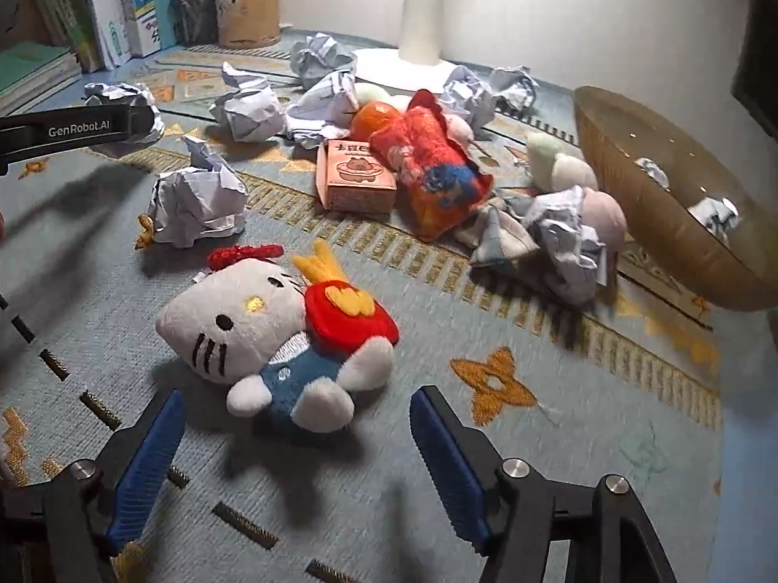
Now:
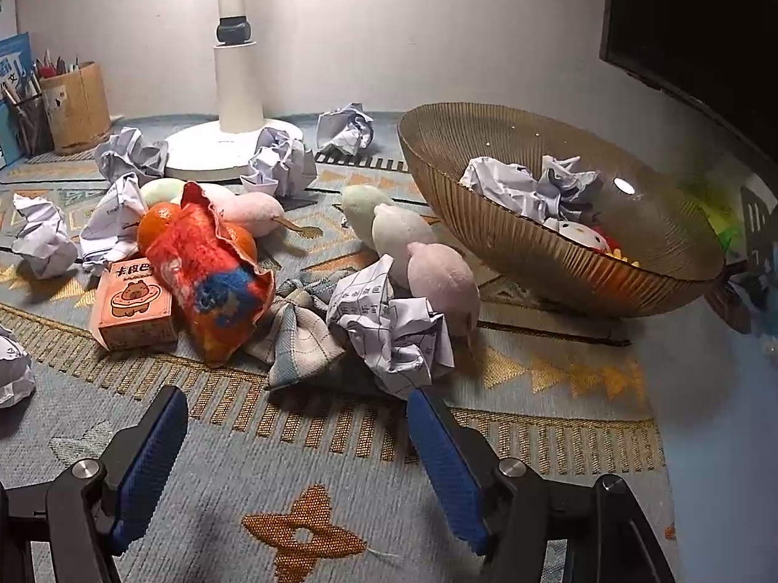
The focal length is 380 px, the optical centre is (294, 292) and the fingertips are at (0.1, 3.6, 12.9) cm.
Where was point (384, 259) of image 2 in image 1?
[576, 189]
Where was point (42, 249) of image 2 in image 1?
[257, 113]
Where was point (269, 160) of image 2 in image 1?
[463, 93]
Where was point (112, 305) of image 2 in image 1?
[338, 170]
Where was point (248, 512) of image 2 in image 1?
[454, 356]
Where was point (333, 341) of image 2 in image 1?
[531, 238]
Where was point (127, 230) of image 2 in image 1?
[341, 116]
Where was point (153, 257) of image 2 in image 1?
[380, 141]
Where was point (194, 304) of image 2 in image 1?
[422, 184]
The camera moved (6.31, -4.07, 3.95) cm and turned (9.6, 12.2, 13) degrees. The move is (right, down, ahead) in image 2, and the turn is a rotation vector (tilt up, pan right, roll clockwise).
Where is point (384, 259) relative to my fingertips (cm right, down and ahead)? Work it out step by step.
Match in image 1: (576, 189)
Lens distortion: too large to triangulate
Estimated depth ≈ 15.0 cm
Right of the camera = (x − centre x) × depth / focal length = (384 − 294) × 15.0 / 380 = 3.6 cm
Down from the camera = (y − centre y) × depth / focal length = (259 − 292) × 15.0 / 380 = -1.3 cm
From the fingertips = (right, down, depth) − fingertips = (3.6, -1.3, 15.0) − (0.1, 3.6, 12.9) = (3.5, -4.9, 2.1) cm
Between the fingers? no
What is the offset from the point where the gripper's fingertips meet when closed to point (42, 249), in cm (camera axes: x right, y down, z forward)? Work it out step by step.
Match in image 1: (257, 113)
Lens distortion: too large to triangulate
Estimated depth ≈ 20.4 cm
Right of the camera ≈ -16.2 cm
Down from the camera ≈ -2.8 cm
From the fingertips = (right, down, depth) − fingertips = (-16.2, -2.8, 20.4) − (0.1, 3.6, 12.9) = (-16.3, -6.4, 7.5) cm
Between the fingers? no
